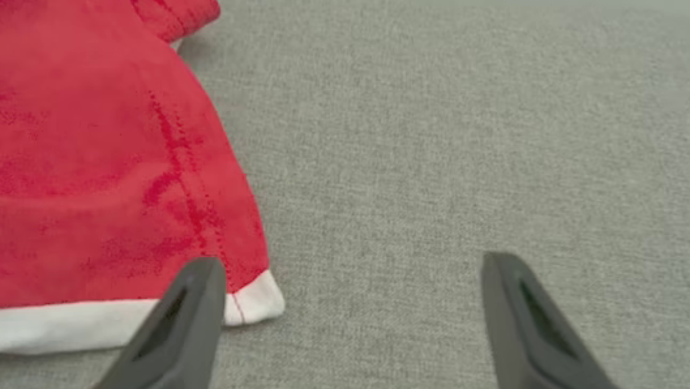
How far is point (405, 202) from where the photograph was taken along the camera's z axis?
213 millimetres

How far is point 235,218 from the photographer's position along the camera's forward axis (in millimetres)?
180

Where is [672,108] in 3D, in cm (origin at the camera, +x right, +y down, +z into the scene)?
(14.7, -3.8, 29.2)

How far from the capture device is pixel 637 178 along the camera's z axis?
0.810 ft

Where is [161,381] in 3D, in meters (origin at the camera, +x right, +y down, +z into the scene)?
(-0.023, 0.023, 0.079)

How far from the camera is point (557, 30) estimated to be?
13.28 inches

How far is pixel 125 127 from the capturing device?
0.618ft

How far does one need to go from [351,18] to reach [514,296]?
0.23m

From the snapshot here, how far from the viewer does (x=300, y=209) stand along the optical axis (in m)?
0.20

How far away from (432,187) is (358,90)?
5.8cm

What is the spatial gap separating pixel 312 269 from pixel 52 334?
0.07 metres

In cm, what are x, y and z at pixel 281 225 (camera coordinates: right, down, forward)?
(-1.9, 1.0, 19.6)

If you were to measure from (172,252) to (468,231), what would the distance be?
9.4 cm

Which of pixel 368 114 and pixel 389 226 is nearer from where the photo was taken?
pixel 389 226

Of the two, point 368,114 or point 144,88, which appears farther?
point 368,114

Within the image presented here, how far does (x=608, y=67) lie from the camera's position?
1.033ft

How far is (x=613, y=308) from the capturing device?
196 millimetres

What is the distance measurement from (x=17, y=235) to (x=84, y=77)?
0.06m

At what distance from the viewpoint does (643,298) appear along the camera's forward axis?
0.20 metres
